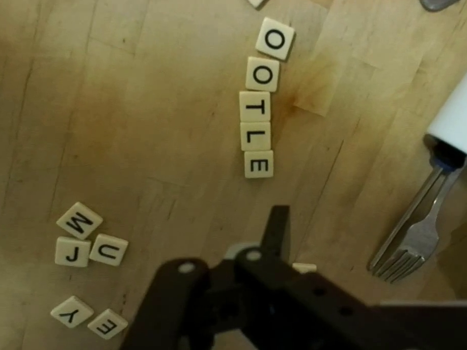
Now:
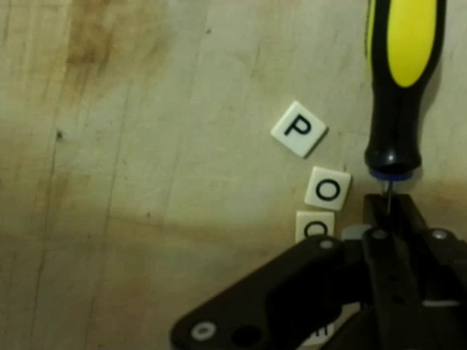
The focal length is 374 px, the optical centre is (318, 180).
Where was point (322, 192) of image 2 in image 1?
[270, 40]
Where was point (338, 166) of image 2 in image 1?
[285, 20]
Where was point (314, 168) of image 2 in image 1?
[265, 18]
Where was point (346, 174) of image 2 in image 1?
[291, 28]
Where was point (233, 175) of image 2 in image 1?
[197, 15]
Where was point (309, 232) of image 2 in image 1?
[258, 75]
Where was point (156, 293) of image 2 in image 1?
[125, 113]
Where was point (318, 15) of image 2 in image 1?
out of view
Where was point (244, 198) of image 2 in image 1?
[205, 38]
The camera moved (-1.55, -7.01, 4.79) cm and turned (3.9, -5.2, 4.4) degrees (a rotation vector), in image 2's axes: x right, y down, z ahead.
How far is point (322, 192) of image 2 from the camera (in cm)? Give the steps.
In image 1: (270, 40)
Lens distortion: small
With the camera's turn undone = (270, 40) rotated by (-3.9, 5.2, -4.4) degrees = (296, 72)
Shift in y = 72 - 192 = -120 px
Pixels from centre = 72 - 180 = -108 px
Depth = (focal length * move down - pixels from centre * move ahead) / shift = (374 * (-7.01) - (-108) * 4.79) / (-120) = (-2621.74 - (-517.32)) / (-120) = -2104.42 / (-120) = 17.5 cm
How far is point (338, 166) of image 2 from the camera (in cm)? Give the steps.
In image 1: (285, 20)
Lens distortion: small
With the camera's turn undone = (285, 20) rotated by (-3.9, 5.2, -4.4) degrees = (309, 52)
Shift in y = 52 - 166 = -114 px
Pixels from centre = 52 - 180 = -128 px
Depth = (focal length * move down - pixels from centre * move ahead) / shift = (374 * (-7.01) - (-128) * 4.79) / (-114) = (-2621.74 - (-613.12)) / (-114) = -2008.62 / (-114) = 17.6 cm
